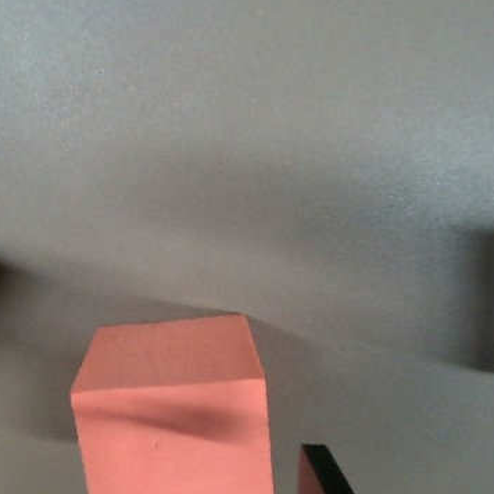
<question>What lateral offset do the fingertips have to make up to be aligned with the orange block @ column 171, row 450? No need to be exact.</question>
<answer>right 1 cm</answer>
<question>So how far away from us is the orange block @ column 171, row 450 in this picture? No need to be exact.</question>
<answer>18 cm</answer>
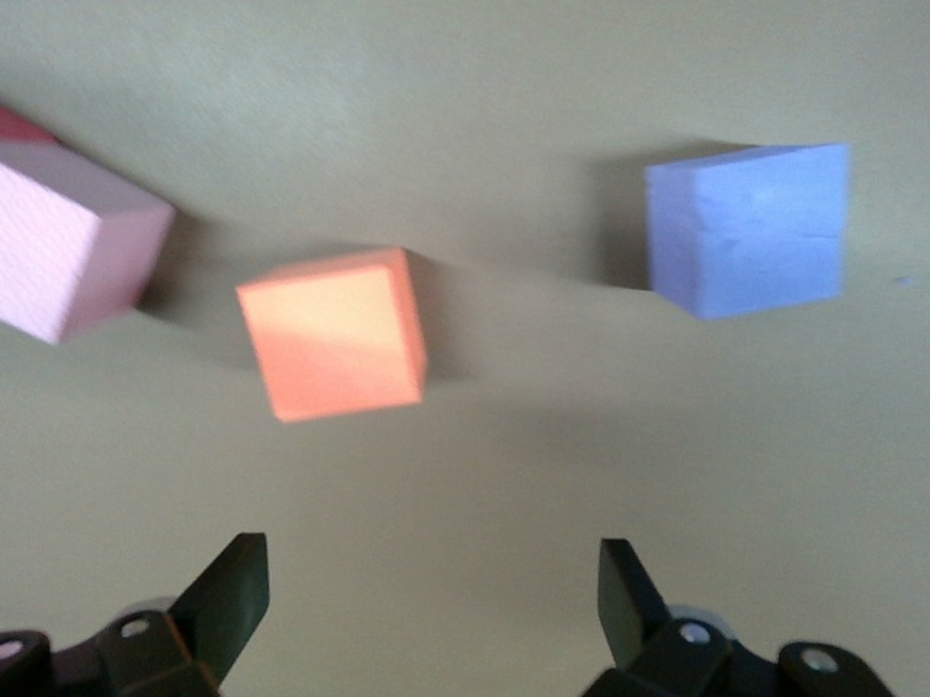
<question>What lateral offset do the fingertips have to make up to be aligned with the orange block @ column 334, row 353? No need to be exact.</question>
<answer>left 5 cm</answer>
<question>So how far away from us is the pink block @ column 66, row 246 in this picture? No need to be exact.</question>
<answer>22 cm</answer>
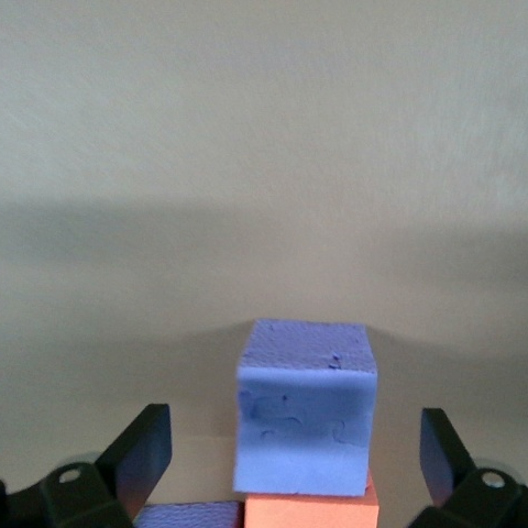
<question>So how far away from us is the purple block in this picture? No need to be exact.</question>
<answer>17 cm</answer>
